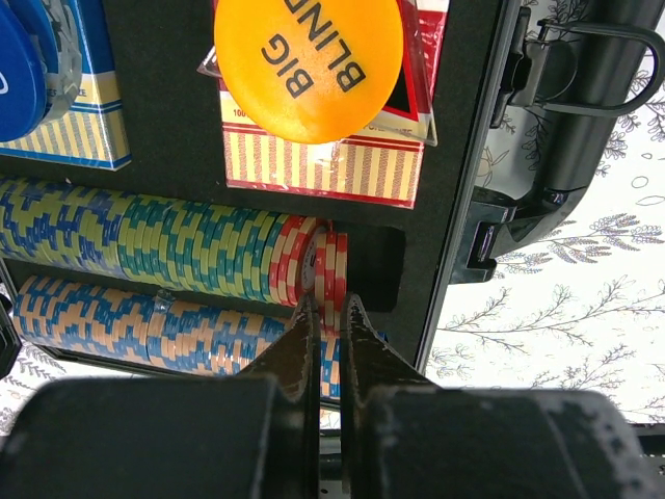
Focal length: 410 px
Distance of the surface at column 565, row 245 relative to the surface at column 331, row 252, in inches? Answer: 5.1 in
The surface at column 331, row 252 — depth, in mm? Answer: 136 mm
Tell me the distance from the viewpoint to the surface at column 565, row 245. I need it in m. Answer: 0.199 m
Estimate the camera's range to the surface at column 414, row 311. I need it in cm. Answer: 16.7 cm
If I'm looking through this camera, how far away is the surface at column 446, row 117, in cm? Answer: 12.6 cm
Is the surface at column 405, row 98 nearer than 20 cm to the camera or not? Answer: Yes
